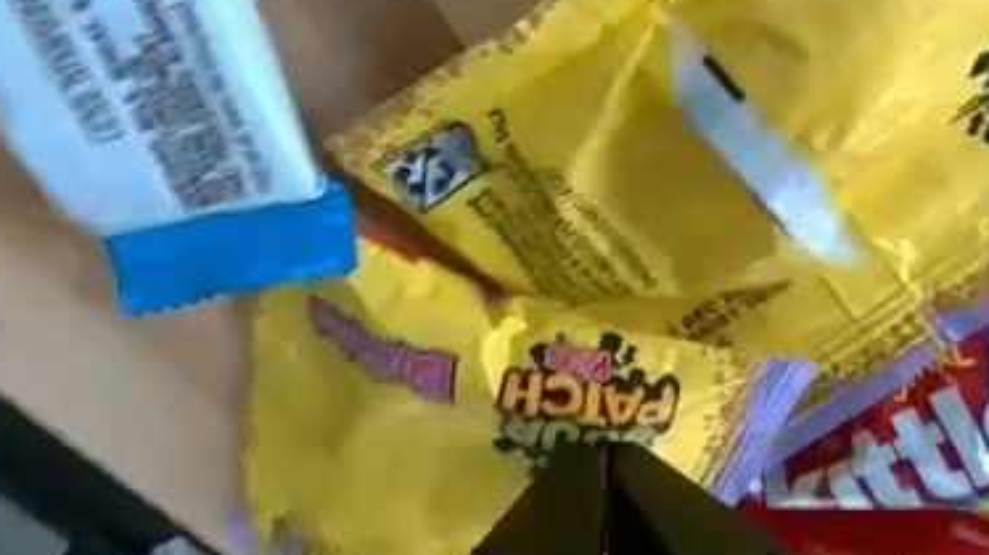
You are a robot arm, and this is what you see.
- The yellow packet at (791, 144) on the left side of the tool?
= No.
